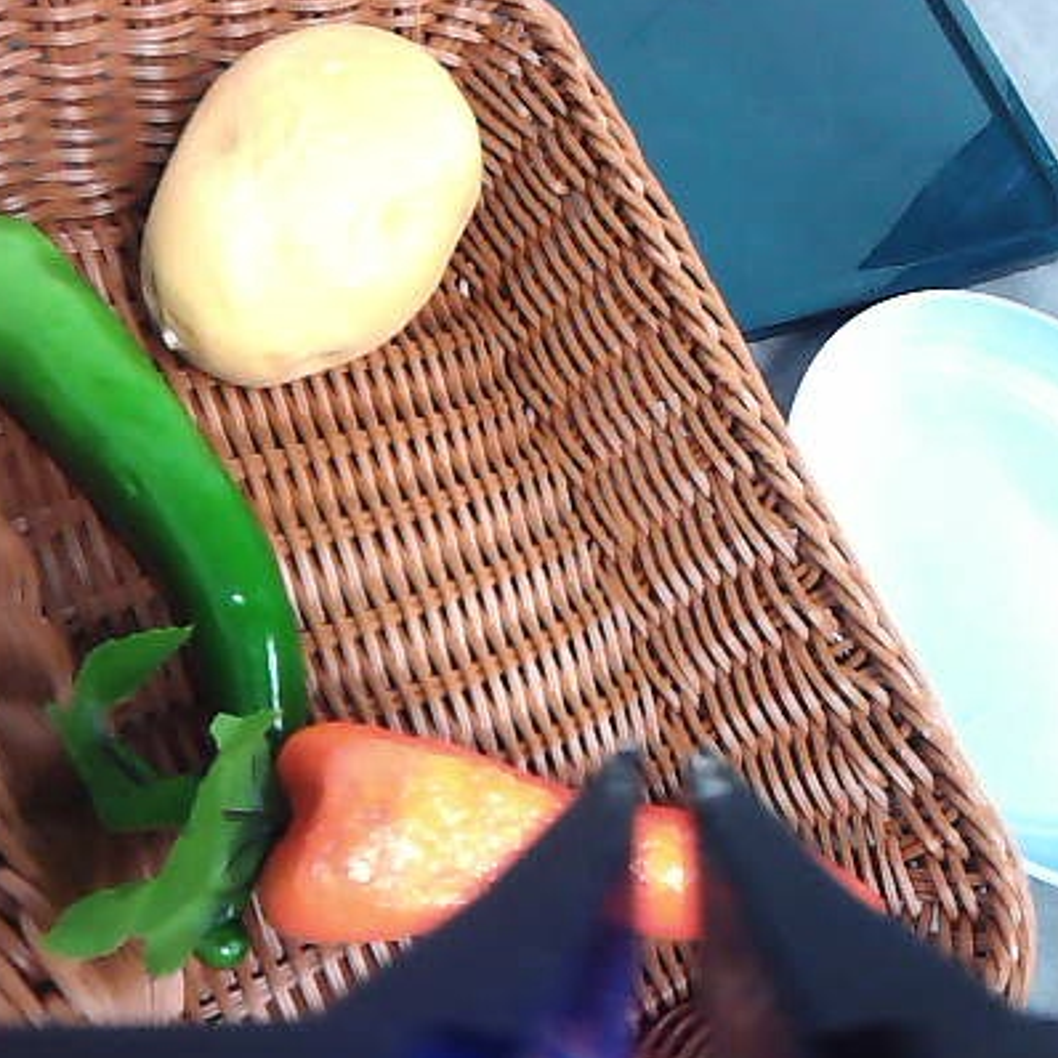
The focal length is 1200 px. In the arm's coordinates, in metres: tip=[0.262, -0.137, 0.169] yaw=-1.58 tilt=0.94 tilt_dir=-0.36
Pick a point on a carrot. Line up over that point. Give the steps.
Carrot: pixel (421, 836)
Where the gripper would land: (361, 992)
Error right in the image ≈ -0.004 m
Error up in the image ≈ 0.018 m
Image right, in the arm's axes = (cos(yaw), sin(yaw)) = (cos(-1.58), sin(-1.58)) = (-0.009, -1.000)
Image up, in the arm's axes = (-sin(yaw), cos(yaw)) = (1.000, -0.009)
Move = error right · image right + error up · image up = -0.004 · (-0.009, -1.000) + 0.018 · (1.000, -0.009) = (0.018, 0.004) m
New position = tip + move = (0.262, -0.137) + (0.018, 0.004) = (0.280, -0.133) m
Length of the move = √(0.018² + 0.004²) = 0.018 m
Already lined up (within 0.02 m)? 0.018 < 0.02, so yes
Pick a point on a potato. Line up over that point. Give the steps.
Potato: pixel (315, 203)
Where the gripper would land: (361, 992)
Error right in the image ≈ -0.041 m
Error up in the image ≈ 0.145 m
Image right, in the arm's axes = (cos(yaw), sin(yaw)) = (cos(-1.58), sin(-1.58)) = (-0.009, -1.000)
Image up, in the arm's axes = (-sin(yaw), cos(yaw)) = (1.000, -0.009)
Move = error right · image right + error up · image up = -0.041 · (-0.009, -1.000) + 0.145 · (1.000, -0.009) = (0.145, 0.040) m
New position = tip + move = (0.262, -0.137) + (0.145, 0.040) = (0.407, -0.097) m
Length of the move = √(0.145² + 0.040²) = 0.150 m
Already lined up (within 0.02 m)? 0.150 ≥ 0.02, so no
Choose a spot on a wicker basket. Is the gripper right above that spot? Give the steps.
Wicker basket: pixel (596, 517)
Where the gripper would land: (361, 992)
Error right in the image ≈ 0.045 m
Error up in the image ≈ 0.118 m
Image right, in the arm's axes = (cos(yaw), sin(yaw)) = (cos(-1.58), sin(-1.58)) = (-0.009, -1.000)
Image up, in the arm's axes = (-sin(yaw), cos(yaw)) = (1.000, -0.009)
Move = error right · image right + error up · image up = 0.045 · (-0.009, -1.000) + 0.118 · (1.000, -0.009) = (0.118, -0.046) m
New position = tip + move = (0.262, -0.137) + (0.118, -0.046) = (0.380, -0.183) m
Length of the move = √(0.118² + (-0.046)²) = 0.127 m
Lined up (within 0.02 m)? 0.127 ≥ 0.02, so no
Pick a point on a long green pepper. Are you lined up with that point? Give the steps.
Long green pepper: pixel (102, 394)
Where the gripper would land: (361, 992)
Error right in the image ≈ -0.074 m
Error up in the image ≈ 0.104 m
Image right, in the arm's axes = (cos(yaw), sin(yaw)) = (cos(-1.58), sin(-1.58)) = (-0.009, -1.000)
Image up, in the arm's axes = (-sin(yaw), cos(yaw)) = (1.000, -0.009)
Move = error right · image right + error up · image up = -0.074 · (-0.009, -1.000) + 0.104 · (1.000, -0.009) = (0.105, 0.073) m
New position = tip + move = (0.262, -0.137) + (0.105, 0.073) = (0.367, -0.064) m
Length of the move = √(0.105² + 0.073²) = 0.128 m
Lined up (within 0.02 m)? 0.128 ≥ 0.02, so no
